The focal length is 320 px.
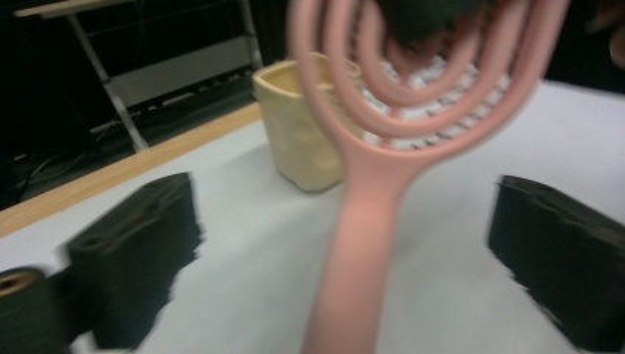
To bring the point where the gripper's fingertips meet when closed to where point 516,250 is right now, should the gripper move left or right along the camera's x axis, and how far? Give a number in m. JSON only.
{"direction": "right", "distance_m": 0.044}

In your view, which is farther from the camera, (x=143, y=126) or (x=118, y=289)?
(x=143, y=126)

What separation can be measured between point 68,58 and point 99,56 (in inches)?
5.11

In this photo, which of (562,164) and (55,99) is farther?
(55,99)

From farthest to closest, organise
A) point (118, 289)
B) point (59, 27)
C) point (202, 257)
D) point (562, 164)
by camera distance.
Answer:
point (59, 27) → point (562, 164) → point (202, 257) → point (118, 289)

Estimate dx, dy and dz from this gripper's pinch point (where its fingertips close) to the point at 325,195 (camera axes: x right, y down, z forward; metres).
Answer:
(0.003, 0.011, 0.216)

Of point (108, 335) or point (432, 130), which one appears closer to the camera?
point (108, 335)

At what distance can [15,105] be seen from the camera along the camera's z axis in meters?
1.354

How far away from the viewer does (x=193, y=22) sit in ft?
5.434

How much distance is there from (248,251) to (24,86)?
1.581 meters

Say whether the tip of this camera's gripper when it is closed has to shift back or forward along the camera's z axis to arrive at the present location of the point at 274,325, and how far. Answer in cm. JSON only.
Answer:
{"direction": "forward", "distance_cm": 11.4}

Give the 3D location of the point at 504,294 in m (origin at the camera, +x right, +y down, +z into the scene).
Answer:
(0.137, 0.083, 0.226)

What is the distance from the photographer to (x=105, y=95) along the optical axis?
4.816ft

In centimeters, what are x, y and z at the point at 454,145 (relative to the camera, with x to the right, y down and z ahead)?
(4.7, -1.1, 10.5)

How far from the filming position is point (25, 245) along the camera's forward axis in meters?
0.321

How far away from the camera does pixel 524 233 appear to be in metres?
0.081

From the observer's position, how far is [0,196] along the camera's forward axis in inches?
52.12

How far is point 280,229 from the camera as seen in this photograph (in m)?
0.299

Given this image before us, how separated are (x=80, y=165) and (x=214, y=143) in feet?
5.306

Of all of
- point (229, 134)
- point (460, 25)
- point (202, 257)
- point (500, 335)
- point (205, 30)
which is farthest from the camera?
point (205, 30)

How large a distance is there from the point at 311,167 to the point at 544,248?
237mm

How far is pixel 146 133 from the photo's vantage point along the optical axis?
1.834m

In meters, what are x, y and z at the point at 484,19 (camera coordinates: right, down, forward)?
(0.052, -0.048, 0.096)

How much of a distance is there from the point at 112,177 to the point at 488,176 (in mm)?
464

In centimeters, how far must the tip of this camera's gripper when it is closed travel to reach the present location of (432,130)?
3.8

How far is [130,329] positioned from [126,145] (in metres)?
1.926

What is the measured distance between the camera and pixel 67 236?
324 mm
